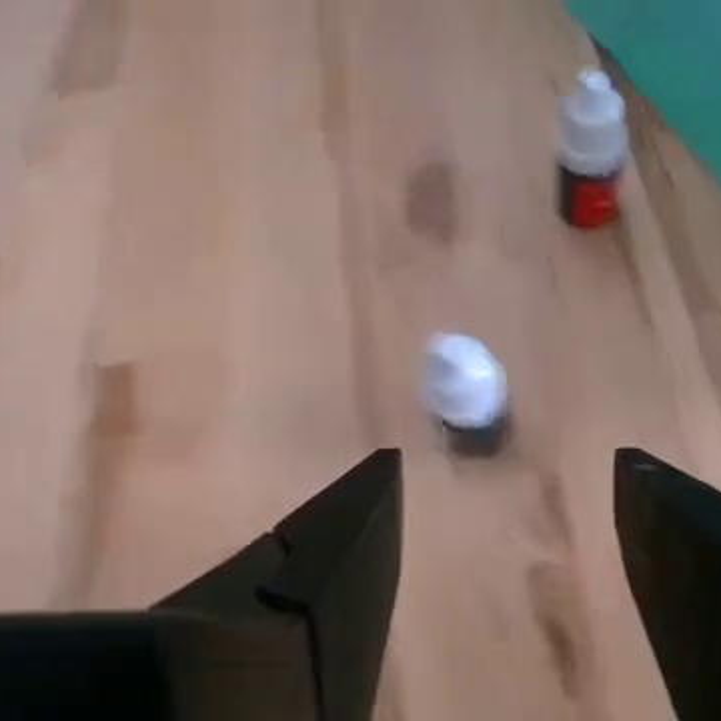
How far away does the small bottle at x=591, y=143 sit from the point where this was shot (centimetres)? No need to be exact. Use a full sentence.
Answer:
From the lens, the small bottle at x=591, y=143 is about 17 cm away.
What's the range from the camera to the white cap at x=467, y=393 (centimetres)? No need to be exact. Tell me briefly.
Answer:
The depth of the white cap at x=467, y=393 is 14 cm.
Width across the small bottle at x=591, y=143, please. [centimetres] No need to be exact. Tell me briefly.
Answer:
Edge to edge, the small bottle at x=591, y=143 spans 2 cm.
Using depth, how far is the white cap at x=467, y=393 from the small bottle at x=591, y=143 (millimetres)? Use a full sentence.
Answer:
As the crow flies, the white cap at x=467, y=393 to the small bottle at x=591, y=143 is 77 mm.
